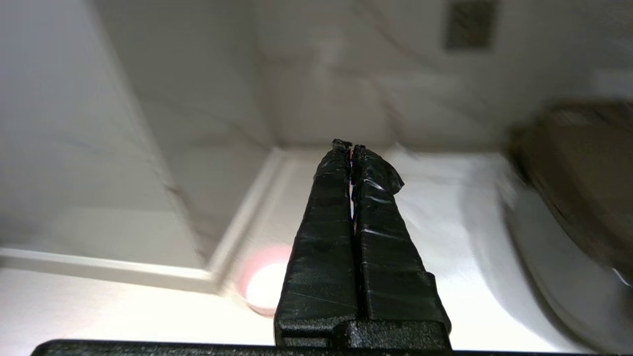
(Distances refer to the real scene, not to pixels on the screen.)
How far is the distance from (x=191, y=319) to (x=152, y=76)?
35.6 cm

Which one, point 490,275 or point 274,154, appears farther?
point 274,154

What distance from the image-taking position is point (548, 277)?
400 mm

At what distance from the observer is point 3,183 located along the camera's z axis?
463 millimetres

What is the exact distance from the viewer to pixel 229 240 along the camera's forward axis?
1.835 feet

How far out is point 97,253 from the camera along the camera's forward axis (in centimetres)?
53.7

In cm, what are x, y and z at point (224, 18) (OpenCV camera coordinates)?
(-15.1, -26.3, 51.5)

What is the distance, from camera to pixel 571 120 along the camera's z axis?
435 mm

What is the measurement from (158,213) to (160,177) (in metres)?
0.068

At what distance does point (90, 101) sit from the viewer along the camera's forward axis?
349 mm

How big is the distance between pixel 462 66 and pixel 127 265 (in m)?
0.712

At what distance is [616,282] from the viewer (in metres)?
0.322

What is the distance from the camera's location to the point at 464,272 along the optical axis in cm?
50.5

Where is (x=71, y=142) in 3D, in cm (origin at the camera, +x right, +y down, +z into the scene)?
(-30.1, -4.8, 39.0)

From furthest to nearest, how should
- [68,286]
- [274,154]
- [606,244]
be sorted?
1. [274,154]
2. [68,286]
3. [606,244]

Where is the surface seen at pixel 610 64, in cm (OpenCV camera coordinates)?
(53.8, -21.7, 59.0)

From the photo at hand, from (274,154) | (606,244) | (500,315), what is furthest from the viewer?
(274,154)

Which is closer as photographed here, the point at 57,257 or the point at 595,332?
the point at 595,332

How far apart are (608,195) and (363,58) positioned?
1.513ft

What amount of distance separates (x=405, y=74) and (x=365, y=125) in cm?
14.0

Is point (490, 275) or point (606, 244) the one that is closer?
point (606, 244)

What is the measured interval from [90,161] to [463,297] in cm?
54.4

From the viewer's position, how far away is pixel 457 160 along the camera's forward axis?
0.692 meters
